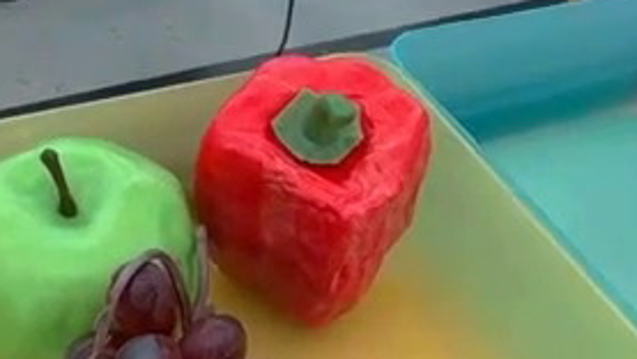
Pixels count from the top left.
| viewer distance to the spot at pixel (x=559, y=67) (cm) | 35.9 |
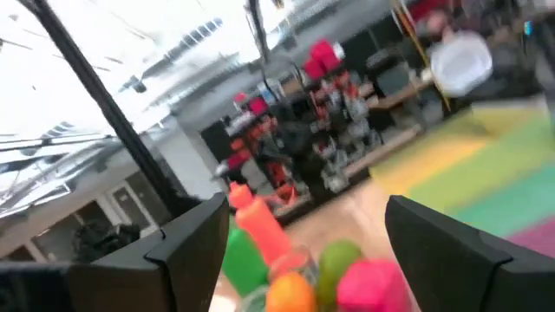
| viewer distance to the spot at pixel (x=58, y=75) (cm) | 297.0 |
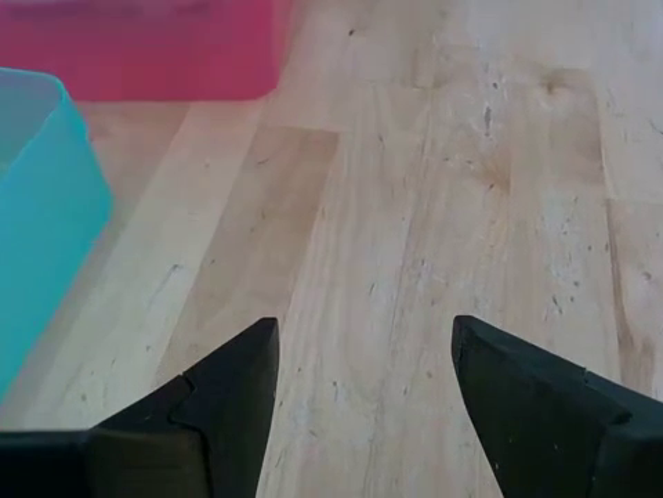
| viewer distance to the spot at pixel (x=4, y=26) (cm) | 22.4 |
